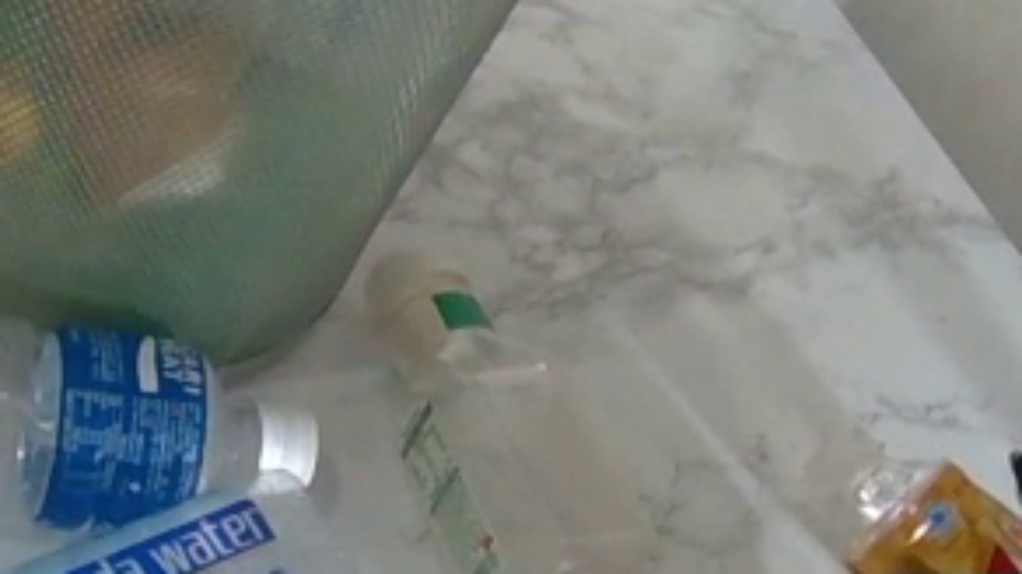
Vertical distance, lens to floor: 39.7 centimetres
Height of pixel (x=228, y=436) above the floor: 4.8 centimetres
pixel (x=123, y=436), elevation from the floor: 5.3 centimetres
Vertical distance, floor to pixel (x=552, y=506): 6.0 centimetres
